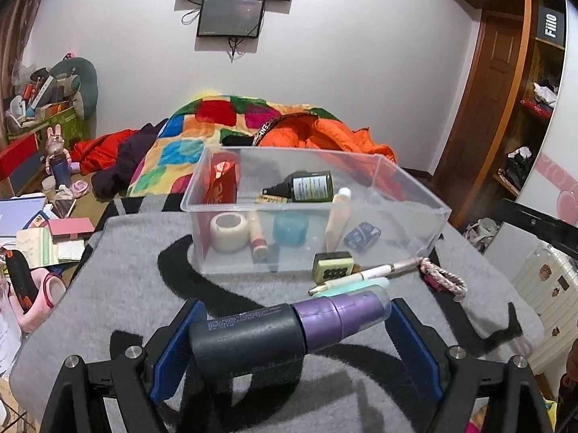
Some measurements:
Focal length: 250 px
If a divider were set up midway between the beige tube and the white tape roll, which compartment would the white tape roll end up in, from the camera's view: left or right?

Left

Once the picture is rotated 180 degrees, which would have the larger top-origin y pixel value, the spray bottle at pixel <279, 332> or the beige tube?

The beige tube

Moving straight at a fixed speed, which of the spray bottle at pixel <279, 332> or the teal round jar would take the camera more seconds to touch?

The teal round jar

Were both items moved onto the same ray from the camera without changing their distances, which would be the occluder, the spray bottle at pixel <279, 332> or the teal round jar?

The spray bottle

Assuming they are the same real size, which would fill less of this camera's frame, the dark green dropper bottle at pixel <304, 186> or the white tape roll?

The dark green dropper bottle

After swapping the white tape roll with the beige tube, is the beige tube on the right or left side of the white tape roll, as seen by the camera?

Left

